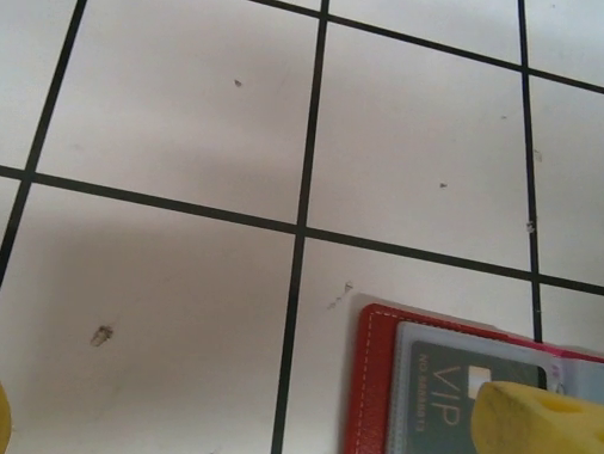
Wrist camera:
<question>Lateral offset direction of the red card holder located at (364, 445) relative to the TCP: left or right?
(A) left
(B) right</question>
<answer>B</answer>
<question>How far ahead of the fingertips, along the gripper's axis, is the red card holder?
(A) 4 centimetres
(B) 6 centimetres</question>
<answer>A</answer>
